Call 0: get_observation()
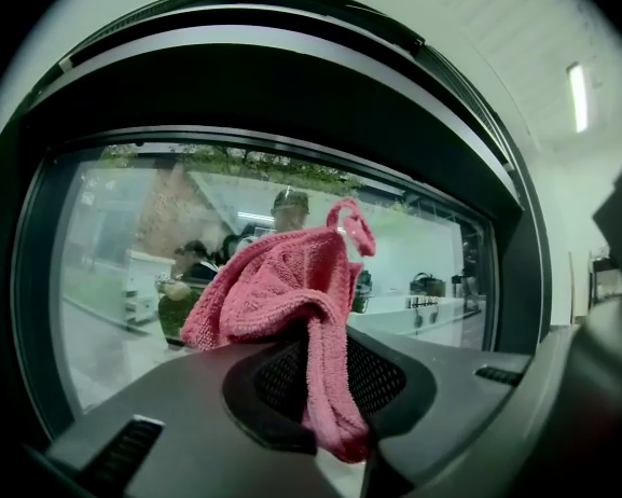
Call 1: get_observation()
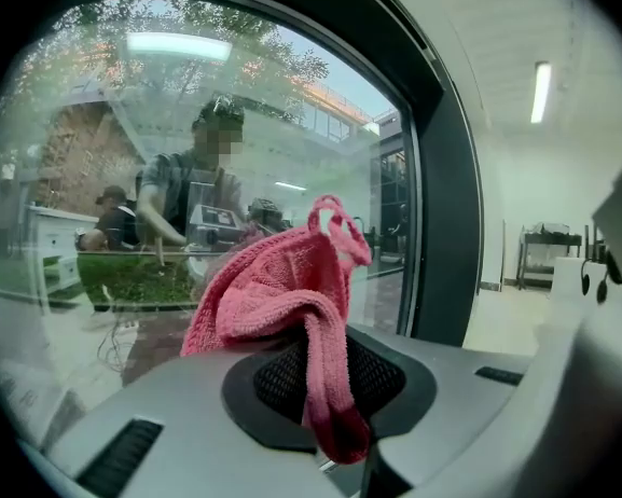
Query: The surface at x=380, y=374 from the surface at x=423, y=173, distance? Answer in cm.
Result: 31.7 cm
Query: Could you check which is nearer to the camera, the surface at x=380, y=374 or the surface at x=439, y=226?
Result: the surface at x=380, y=374
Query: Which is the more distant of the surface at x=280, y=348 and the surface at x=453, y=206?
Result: the surface at x=453, y=206
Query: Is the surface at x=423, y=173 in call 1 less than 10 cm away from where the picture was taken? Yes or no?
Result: no
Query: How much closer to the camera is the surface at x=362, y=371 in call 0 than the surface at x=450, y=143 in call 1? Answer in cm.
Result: 12.3 cm
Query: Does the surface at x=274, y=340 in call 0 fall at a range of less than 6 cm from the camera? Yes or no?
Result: no
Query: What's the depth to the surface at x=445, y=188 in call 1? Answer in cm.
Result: 21.0 cm
